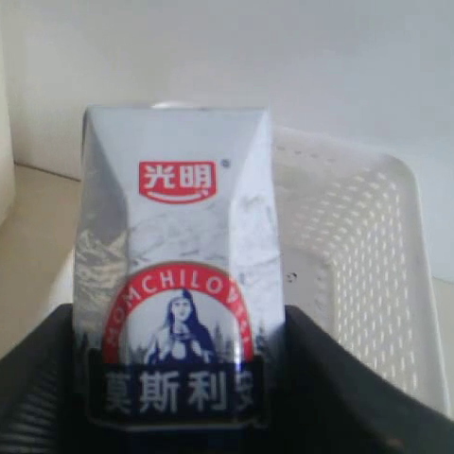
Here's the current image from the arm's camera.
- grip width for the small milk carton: 44 mm
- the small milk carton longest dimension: 66 mm
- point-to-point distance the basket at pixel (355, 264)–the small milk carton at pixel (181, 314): 206 mm
